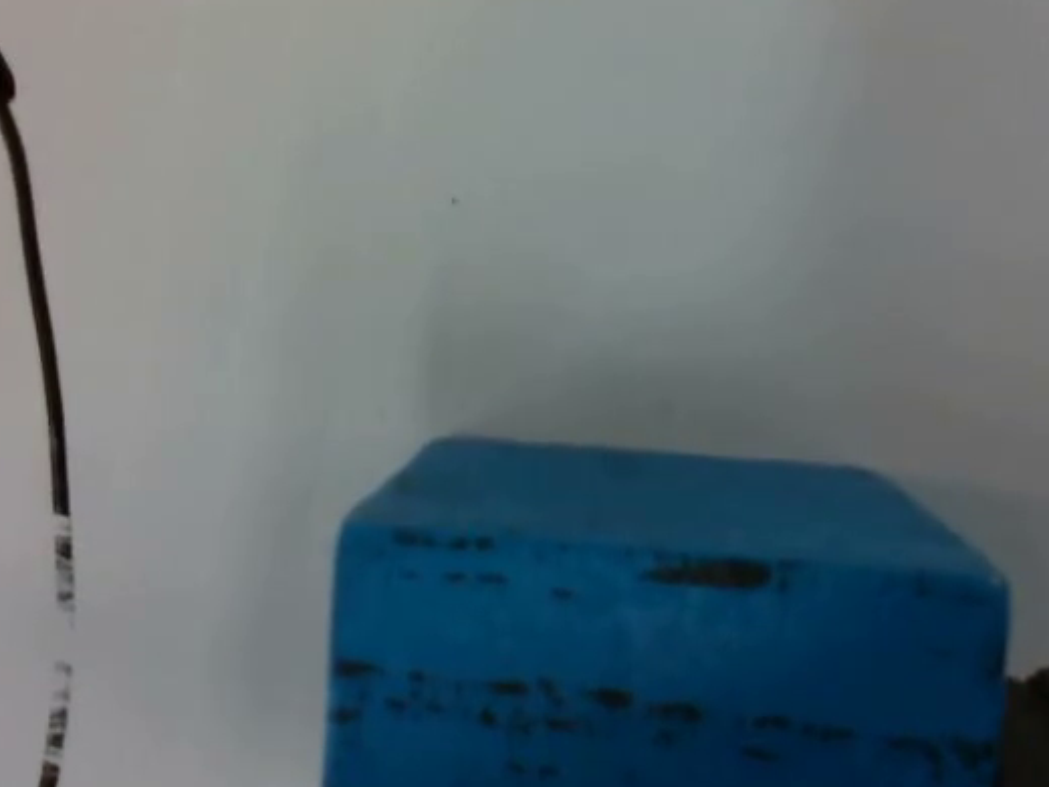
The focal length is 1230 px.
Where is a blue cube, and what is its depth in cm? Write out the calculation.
Pixel: (660, 662)
Opposite edges: (331, 655), (1002, 680)
Apparent span = √((1002 - 331)² + (680 - 655)²) = 671 px
Physical span ≈ 5.1 cm
Depth = focal length · physical span / apparent span = 1230 · 5.1 / 671 = 9.3 cm
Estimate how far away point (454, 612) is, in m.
0.096
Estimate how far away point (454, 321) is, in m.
0.145
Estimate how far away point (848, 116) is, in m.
0.139
